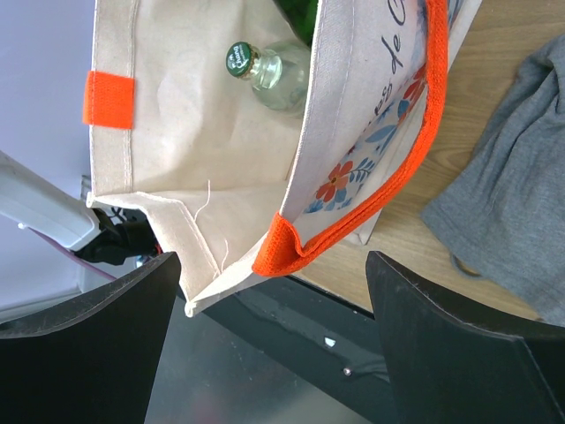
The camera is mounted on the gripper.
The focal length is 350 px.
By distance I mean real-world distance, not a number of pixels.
The estimated distance from the spot at (430,193) to the spot at (179,394) is 22.5 inches.
The estimated distance from the spot at (449,361) to the spot at (377,27) is 6.4 inches.
The estimated distance from the spot at (499,320) to the spot at (236,15) is 13.0 inches.
